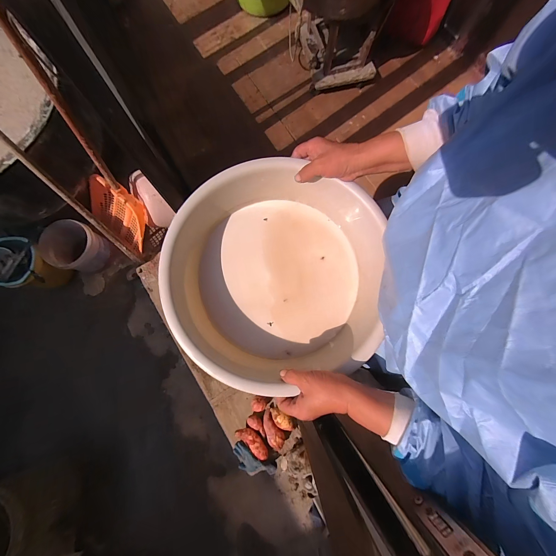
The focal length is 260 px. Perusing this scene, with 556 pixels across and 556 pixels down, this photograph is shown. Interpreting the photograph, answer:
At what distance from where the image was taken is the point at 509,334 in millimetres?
164

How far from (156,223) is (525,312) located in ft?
5.067

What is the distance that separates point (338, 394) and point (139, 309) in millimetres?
1463

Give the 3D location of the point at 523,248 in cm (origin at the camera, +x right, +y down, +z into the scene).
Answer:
(16.1, -1.9, 17.0)

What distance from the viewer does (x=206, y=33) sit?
5.375 ft

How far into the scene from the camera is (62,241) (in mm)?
1369

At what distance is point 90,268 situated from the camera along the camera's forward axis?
151.8cm

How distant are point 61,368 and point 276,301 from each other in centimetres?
176.0

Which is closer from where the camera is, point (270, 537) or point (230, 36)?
point (270, 537)

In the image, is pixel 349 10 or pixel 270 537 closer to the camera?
pixel 349 10

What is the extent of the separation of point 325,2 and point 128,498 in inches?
97.18

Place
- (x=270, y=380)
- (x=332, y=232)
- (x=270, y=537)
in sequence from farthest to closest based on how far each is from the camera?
(x=270, y=537) → (x=332, y=232) → (x=270, y=380)

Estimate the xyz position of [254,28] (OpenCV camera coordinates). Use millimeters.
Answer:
(-150, -1577, 1644)

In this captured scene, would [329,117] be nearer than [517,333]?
No

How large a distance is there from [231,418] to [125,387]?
67.6 centimetres

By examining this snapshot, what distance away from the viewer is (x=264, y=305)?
0.472 metres

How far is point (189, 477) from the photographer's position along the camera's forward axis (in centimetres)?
132.5

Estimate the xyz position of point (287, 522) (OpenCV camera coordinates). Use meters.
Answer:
(0.050, 1.237, 1.314)

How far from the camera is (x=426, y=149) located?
0.346m

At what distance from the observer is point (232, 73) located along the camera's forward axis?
1.566m

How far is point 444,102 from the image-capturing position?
325 millimetres

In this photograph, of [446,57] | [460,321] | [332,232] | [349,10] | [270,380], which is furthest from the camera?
[446,57]

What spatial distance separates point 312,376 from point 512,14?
6.968 feet
